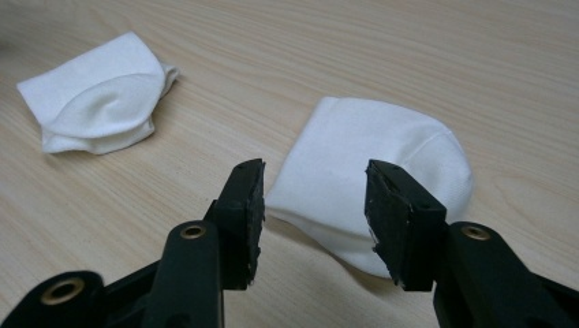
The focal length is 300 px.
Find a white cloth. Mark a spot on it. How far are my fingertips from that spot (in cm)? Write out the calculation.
Where the fingertips would meet: pixel (312, 186), depth ≈ 11.2 cm
White cloth: pixel (90, 99), depth ≈ 16.9 cm
Ahead = object depth − fingertip depth = 16.9 − 11.2 = 5.7 cm
Right of the fingertips ≈ -12.2 cm
Down from the fingertips ≈ -4.6 cm
Straight-line distance = √(ahead² + right² + down²) = √(5.7² + (-12.2)² + (-4.6)²) = 14.2 cm
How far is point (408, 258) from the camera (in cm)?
7.3
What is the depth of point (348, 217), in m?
0.134
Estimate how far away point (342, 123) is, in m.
0.164
